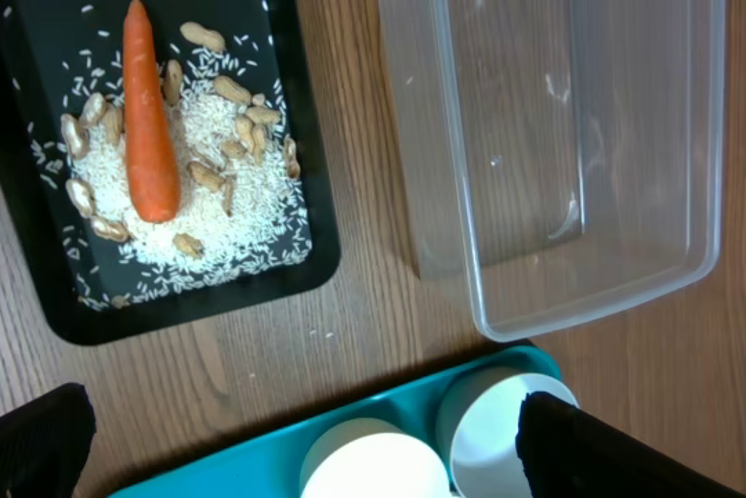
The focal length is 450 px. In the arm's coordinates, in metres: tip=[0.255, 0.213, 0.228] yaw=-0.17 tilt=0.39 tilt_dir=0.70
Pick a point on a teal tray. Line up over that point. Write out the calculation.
Teal tray: at (252, 471)
Where the gripper would land: (223, 245)
Error right in the picture ≈ 0.018 m
Error up in the picture ≈ -0.181 m
Picture right, in the arm's axes = (cos(yaw), sin(yaw)) = (cos(-0.17), sin(-0.17)) = (0.986, -0.169)
Picture up, in the arm's axes = (-sin(yaw), cos(yaw)) = (0.169, 0.986)
Move = error right × picture right + error up × picture up = 0.018 × (0.986, -0.169) + (-0.181) × (0.169, 0.986) = (-0.013, -0.182) m
Target = tip + move = (0.255, 0.213) + (-0.013, -0.182) = (0.242, 0.031) m
Length of the move = √((-0.013)² + (-0.182)²) = 0.182 m
Lined up to begin with (within 0.02 m)? 0.182 ≥ 0.02, so no
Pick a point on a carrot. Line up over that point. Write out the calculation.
Carrot: at (154, 173)
Where the gripper would land: (223, 245)
Error right in the picture ≈ -0.042 m
Error up in the picture ≈ 0.049 m
Picture right, in the arm's axes = (cos(yaw), sin(yaw)) = (cos(-0.17), sin(-0.17)) = (0.986, -0.169)
Picture up, in the arm's axes = (-sin(yaw), cos(yaw)) = (0.169, 0.986)
Move = error right × picture right + error up × picture up = -0.042 × (0.986, -0.169) + 0.049 × (0.169, 0.986) = (-0.033, 0.055) m
Target = tip + move = (0.255, 0.213) + (-0.033, 0.055) = (0.222, 0.268) m
Length of the move = √((-0.033)² + 0.055²) = 0.064 m
Lined up to begin with (within 0.02 m)? 0.064 ≥ 0.02, so no
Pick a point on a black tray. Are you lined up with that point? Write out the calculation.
Black tray: at (89, 327)
Where the gripper would land: (223, 245)
Error right in the picture ≈ -0.089 m
Error up in the picture ≈ -0.051 m
Picture right, in the arm's axes = (cos(yaw), sin(yaw)) = (cos(-0.17), sin(-0.17)) = (0.986, -0.169)
Picture up, in the arm's axes = (-sin(yaw), cos(yaw)) = (0.169, 0.986)
Move = error right × picture right + error up × picture up = -0.089 × (0.986, -0.169) + (-0.051) × (0.169, 0.986) = (-0.096, -0.035) m
Target = tip + move = (0.255, 0.213) + (-0.096, -0.035) = (0.159, 0.178) m
Length of the move = √((-0.096)² + (-0.035)²) = 0.102 m
Lined up (within 0.02 m)? 0.102 ≥ 0.02, so no
